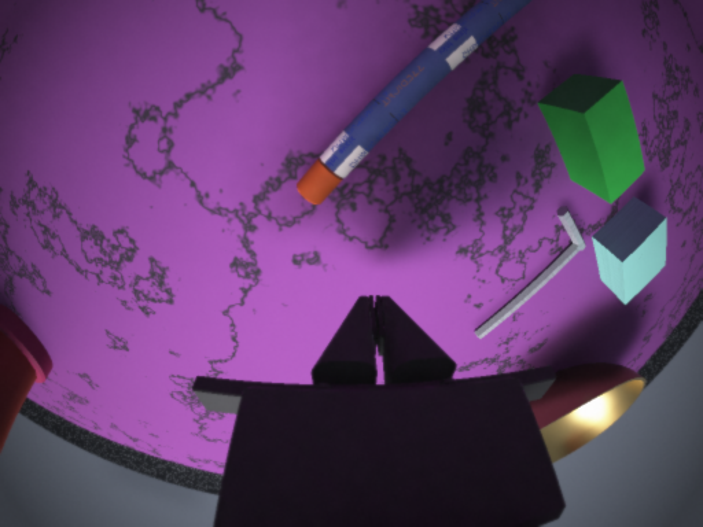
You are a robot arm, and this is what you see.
Depth comparison of the hex key at pixel x=540, y=277 and the spot at pixel x=446, y=129: the farther is the hex key at pixel x=540, y=277.
In this image, the depth of the marker at pixel x=404, y=95 is roughly 85 mm.
The block at pixel x=630, y=249 and the hex key at pixel x=540, y=277 are 57 mm apart.
By my estimate, the bowl at pixel x=580, y=393 is 148 mm from the camera.
Between the spot at pixel x=494, y=55 and the spot at pixel x=268, y=372, the lens is nearest to the spot at pixel x=494, y=55.
The depth of the block at pixel x=630, y=249 is 110 mm.
The estimated depth of the spot at pixel x=632, y=88 from the camera is 86 mm.
Comparing the spot at pixel x=295, y=341 with the spot at pixel x=289, y=260, the object at greater depth is the spot at pixel x=295, y=341.
